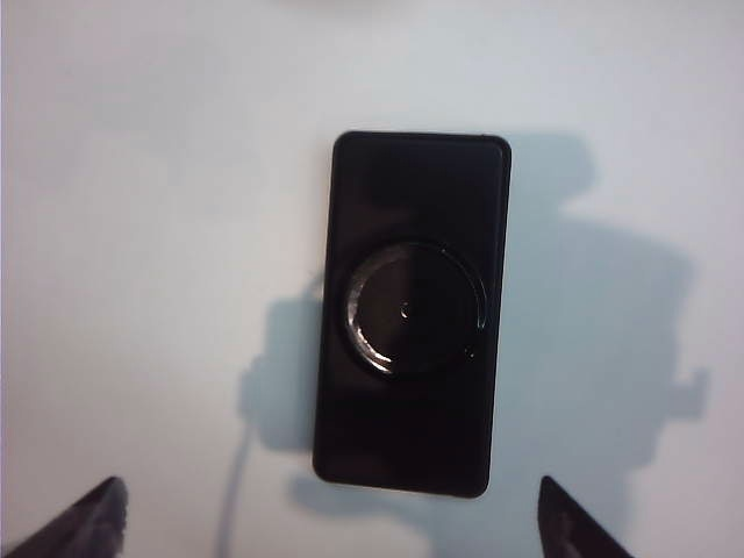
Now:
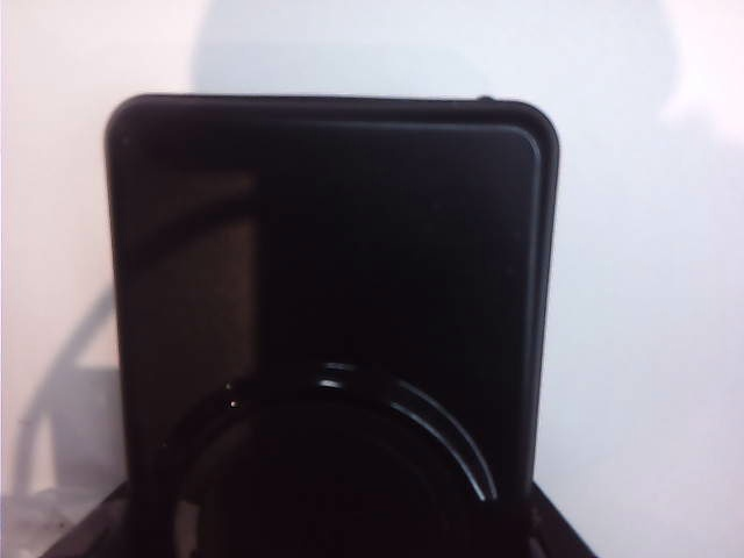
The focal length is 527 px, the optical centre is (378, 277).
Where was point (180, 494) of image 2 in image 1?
[346, 284]
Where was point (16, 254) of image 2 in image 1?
[263, 207]
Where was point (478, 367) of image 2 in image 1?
[463, 226]
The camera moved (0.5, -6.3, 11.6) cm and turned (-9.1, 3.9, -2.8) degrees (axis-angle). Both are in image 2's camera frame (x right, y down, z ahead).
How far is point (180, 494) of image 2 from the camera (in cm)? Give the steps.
Same point in image 1: (346, 284)
Lens distortion: small
Without the rotation = (346, 284) rotated by (9.1, -3.9, 2.8) degrees = (311, 197)
Parallax in y = 197 − 494 = -297 px
Pixels from centre = 197 − 277 = -80 px
Depth = (focal length × move down − pixels from centre × move ahead) / parallax = (527 × (-6.3) − (-80) × 11.6) / (-297) = (-3320.1 − (-928)) / (-297) = -2392.1 / (-297) = 8.1 cm
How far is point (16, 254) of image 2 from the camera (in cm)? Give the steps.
Same point in image 1: (263, 207)
Lens distortion: small
Without the rotation = (263, 207) rotated by (9.1, -3.9, 2.8) degrees = (226, 110)
Parallax in x = 226 − 16 = 210 px
Pixels from centre = 226 − 378 = -152 px
Depth = (focal length × move right − pixels from centre × move ahead) / parallax = (527 × 0.5 − (-152) × 11.6) / 210 = (263.5 − (-1763.2)) / 210 = 2026.7 / 210 = 9.7 cm
